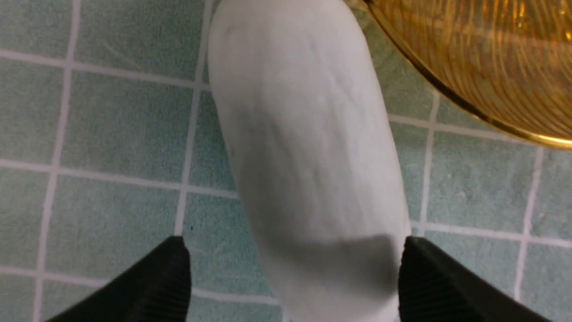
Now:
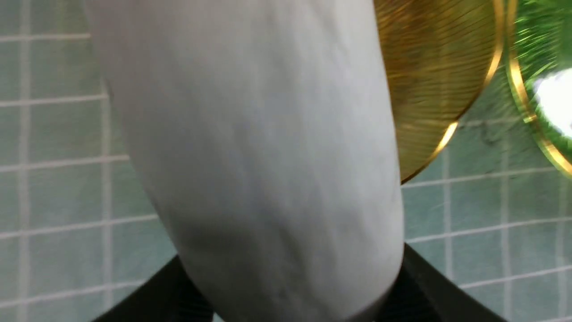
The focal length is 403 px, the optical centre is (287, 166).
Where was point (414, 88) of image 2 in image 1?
out of view
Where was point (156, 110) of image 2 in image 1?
moved
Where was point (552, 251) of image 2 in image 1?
out of view
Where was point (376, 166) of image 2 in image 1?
moved
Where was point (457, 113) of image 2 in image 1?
out of view
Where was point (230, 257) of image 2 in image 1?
moved
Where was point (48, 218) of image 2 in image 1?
[105, 48]
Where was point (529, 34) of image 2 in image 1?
out of view
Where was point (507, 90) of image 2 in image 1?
out of view
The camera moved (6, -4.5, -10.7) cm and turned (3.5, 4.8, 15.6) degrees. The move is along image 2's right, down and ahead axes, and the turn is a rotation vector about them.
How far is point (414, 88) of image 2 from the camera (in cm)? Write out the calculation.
In image 1: out of view, so can't triangulate
Depth ≈ 29.3 cm
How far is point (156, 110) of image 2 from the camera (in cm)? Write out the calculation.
In image 1: it moved, so can't triangulate
Depth ≈ 6.4 cm
